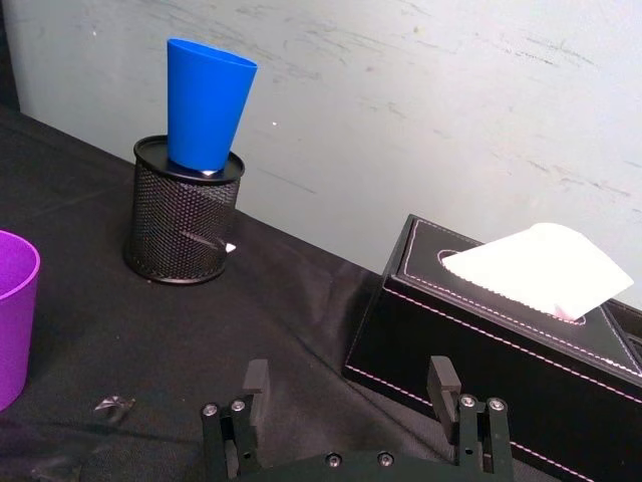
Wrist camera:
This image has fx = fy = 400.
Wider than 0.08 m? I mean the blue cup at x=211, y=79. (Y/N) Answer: N
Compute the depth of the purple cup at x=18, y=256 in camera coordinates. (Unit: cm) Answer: 19.7 cm
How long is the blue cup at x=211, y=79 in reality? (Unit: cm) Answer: 9.2 cm
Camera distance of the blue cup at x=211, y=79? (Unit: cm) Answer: 25.9 cm
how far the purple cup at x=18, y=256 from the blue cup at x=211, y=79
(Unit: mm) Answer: 152 mm
